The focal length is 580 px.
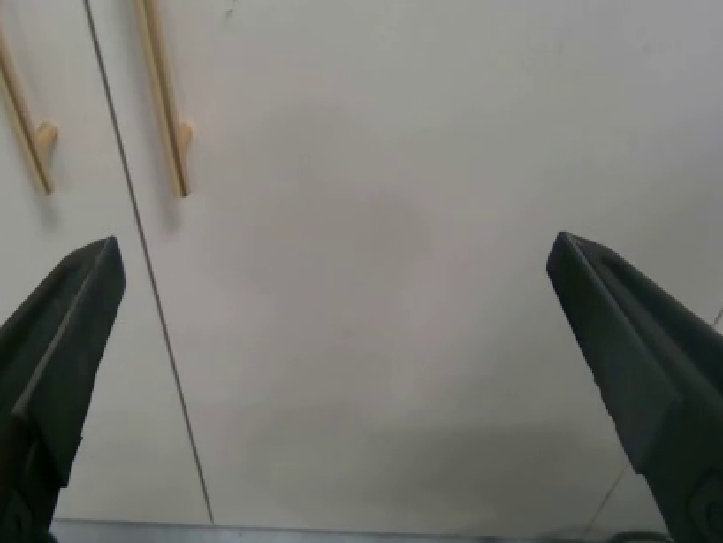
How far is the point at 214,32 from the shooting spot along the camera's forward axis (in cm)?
28.6

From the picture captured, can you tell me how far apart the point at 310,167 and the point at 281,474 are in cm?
35.4

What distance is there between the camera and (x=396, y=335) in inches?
17.22

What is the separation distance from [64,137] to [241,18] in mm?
129

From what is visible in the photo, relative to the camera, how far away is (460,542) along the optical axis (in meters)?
0.76

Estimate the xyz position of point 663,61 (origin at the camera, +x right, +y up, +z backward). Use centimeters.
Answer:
(15.2, 10.6, -30.9)

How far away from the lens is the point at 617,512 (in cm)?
62.1

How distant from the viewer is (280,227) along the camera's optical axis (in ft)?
1.21

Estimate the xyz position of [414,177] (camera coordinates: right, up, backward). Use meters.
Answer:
(0.030, 0.055, -0.347)

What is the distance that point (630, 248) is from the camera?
388mm

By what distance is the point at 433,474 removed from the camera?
57.1 cm

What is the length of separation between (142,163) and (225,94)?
0.07 metres

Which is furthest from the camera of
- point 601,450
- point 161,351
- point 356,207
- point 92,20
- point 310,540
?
point 310,540

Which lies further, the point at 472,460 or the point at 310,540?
the point at 310,540

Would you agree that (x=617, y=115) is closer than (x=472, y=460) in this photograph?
Yes

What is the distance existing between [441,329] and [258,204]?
16.8 centimetres

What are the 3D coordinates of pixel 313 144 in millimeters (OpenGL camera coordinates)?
(-28, 73, -330)

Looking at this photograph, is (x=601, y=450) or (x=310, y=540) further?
(x=310, y=540)

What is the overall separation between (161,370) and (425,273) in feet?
0.76

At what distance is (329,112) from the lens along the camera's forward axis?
1.043ft

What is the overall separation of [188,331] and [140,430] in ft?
0.50

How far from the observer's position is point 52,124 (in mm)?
315

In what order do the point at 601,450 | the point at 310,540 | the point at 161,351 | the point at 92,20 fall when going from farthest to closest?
the point at 310,540 → the point at 601,450 → the point at 161,351 → the point at 92,20
